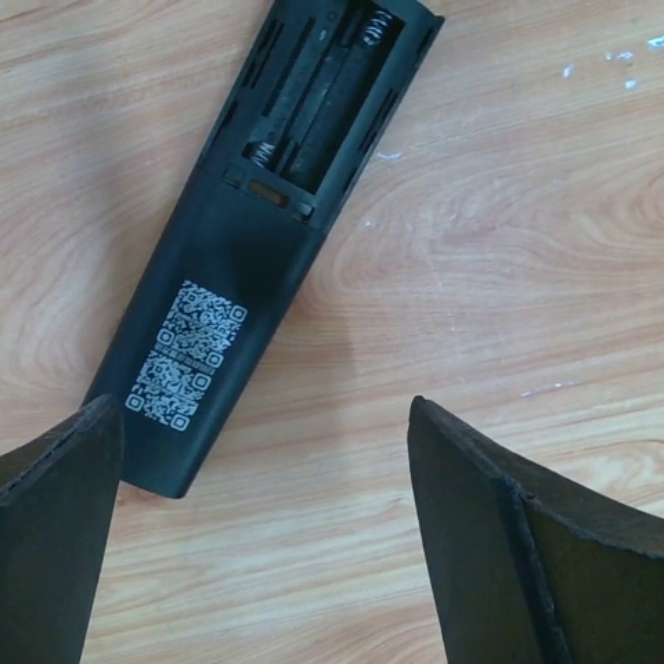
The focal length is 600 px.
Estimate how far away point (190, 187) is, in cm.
15.4
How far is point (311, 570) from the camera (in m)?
0.204
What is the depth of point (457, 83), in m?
0.160
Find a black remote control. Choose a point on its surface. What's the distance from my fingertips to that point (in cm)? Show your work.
Where the fingertips would meet: at (264, 408), depth: about 14.9 cm
Black remote control: at (339, 49), depth: about 14.6 cm
Ahead = object depth - fingertip depth = 14.6 - 14.9 = -0.3 cm
Right of the fingertips: about 1.8 cm
Down from the fingertips: about -8.8 cm
Straight-line distance = sqrt(ahead^2 + right^2 + down^2) = sqrt((-0.3)^2 + 1.8^2 + (-8.8)^2) = 9.0 cm
